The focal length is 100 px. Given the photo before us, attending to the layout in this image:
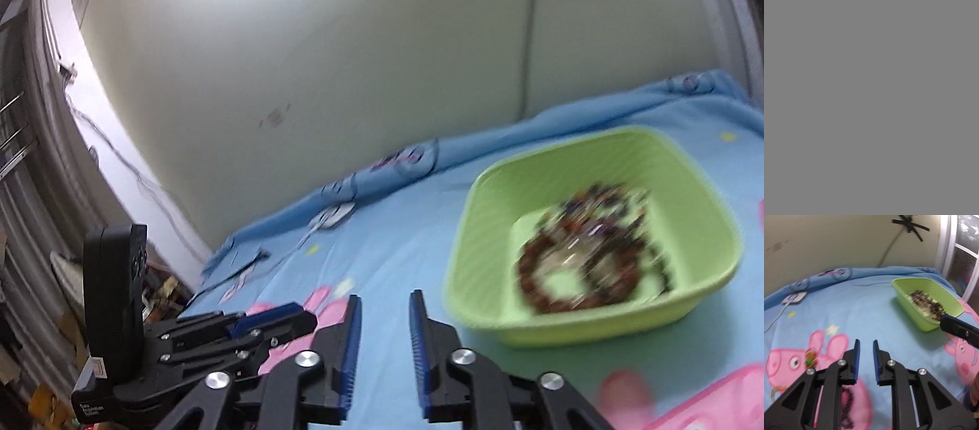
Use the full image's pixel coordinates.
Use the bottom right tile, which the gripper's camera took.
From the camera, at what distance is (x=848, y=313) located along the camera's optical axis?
233mm

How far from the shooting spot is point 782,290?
0.24 meters

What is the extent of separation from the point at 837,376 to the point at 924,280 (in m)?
0.34

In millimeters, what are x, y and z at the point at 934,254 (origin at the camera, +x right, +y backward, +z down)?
(369, -401, -383)

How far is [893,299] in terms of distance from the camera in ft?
0.91

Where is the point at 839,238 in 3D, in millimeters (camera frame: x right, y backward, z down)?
(-99, -233, -270)

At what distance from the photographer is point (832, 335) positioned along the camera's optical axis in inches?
7.51

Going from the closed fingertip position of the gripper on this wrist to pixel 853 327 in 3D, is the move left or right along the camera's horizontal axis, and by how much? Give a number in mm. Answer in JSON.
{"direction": "left", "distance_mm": 29}

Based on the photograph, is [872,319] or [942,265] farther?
[942,265]

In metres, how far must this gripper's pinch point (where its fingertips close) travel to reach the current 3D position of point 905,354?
0.08

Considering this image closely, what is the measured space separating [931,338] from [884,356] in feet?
0.51

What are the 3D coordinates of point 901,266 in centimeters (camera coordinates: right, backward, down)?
(13.1, -36.8, -23.2)

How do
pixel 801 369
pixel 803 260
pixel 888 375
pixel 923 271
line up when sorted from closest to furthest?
pixel 888 375
pixel 801 369
pixel 803 260
pixel 923 271

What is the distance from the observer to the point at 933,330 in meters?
0.21

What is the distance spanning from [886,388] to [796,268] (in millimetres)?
408

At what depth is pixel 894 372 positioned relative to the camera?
0.07m

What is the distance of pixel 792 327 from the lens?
19.7 cm

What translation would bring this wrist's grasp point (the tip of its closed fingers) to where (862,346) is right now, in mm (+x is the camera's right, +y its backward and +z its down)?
(-8, -49, 12)

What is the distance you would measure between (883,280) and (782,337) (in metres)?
0.35

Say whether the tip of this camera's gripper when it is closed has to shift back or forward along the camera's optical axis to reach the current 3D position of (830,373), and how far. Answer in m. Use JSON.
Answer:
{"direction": "back", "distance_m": 0.069}

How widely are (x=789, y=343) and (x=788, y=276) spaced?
245mm

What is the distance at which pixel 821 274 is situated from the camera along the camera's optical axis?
0.28 metres

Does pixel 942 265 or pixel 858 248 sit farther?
pixel 942 265

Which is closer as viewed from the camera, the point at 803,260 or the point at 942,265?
the point at 803,260

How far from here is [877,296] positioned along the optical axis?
284 millimetres

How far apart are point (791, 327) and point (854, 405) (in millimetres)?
223

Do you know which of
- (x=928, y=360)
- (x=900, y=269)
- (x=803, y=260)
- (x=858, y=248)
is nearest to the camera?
(x=928, y=360)
